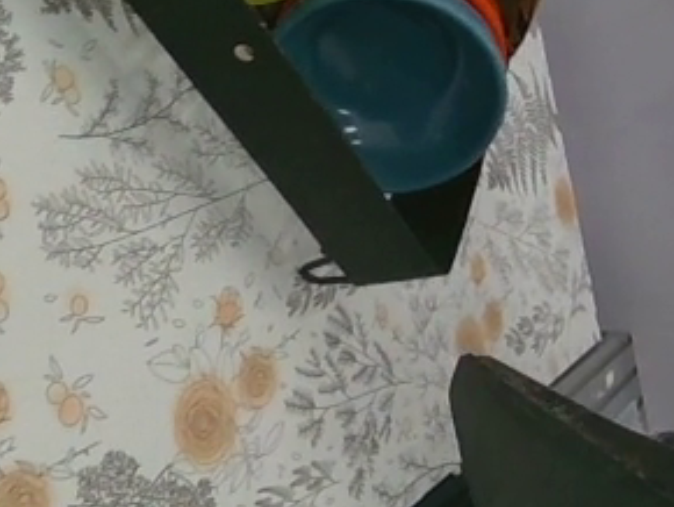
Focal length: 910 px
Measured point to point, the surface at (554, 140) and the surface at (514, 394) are 68 cm apart.
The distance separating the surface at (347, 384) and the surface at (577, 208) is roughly 41 cm.
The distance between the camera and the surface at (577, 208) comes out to 84 cm.
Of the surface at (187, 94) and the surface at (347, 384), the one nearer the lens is the surface at (187, 94).
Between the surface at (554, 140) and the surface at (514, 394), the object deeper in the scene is the surface at (554, 140).
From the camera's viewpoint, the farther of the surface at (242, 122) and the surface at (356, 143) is the surface at (356, 143).
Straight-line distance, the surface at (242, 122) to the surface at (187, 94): 4 cm.
